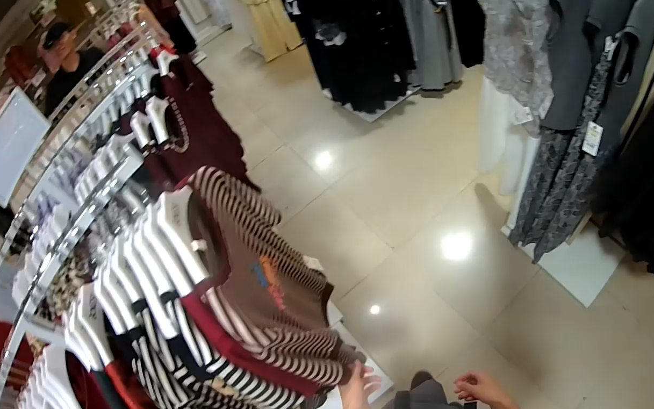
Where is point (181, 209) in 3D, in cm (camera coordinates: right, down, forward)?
(-23.0, 0.3, 48.4)

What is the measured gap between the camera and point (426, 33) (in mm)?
1858

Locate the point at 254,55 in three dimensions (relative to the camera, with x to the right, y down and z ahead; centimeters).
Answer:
(-90.0, -170.9, 350.4)

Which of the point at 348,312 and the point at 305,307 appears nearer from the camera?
the point at 305,307

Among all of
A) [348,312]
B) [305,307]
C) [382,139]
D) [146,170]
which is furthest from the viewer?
[382,139]

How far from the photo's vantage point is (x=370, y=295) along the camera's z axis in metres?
1.620

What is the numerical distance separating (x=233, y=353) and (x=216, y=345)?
0.026 metres

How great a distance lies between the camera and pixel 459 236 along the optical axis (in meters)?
1.635

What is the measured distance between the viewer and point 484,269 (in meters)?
1.428

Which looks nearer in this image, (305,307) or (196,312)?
(196,312)

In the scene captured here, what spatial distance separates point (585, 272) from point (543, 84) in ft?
3.528

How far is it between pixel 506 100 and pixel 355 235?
108.9 cm

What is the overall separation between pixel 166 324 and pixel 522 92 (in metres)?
1.229

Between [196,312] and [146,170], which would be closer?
[196,312]

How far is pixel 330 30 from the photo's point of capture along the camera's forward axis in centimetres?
180.0

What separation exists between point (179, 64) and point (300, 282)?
965 mm

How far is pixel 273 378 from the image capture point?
0.438 metres

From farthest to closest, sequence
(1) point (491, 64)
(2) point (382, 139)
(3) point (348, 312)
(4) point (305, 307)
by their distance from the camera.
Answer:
1. (2) point (382, 139)
2. (3) point (348, 312)
3. (1) point (491, 64)
4. (4) point (305, 307)

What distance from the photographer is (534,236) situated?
1.272 m

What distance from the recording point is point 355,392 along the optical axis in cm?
52.4

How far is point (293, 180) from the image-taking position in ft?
7.697

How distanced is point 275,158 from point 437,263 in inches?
58.47

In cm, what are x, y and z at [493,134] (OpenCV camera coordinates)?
(76.7, -34.5, 138.9)
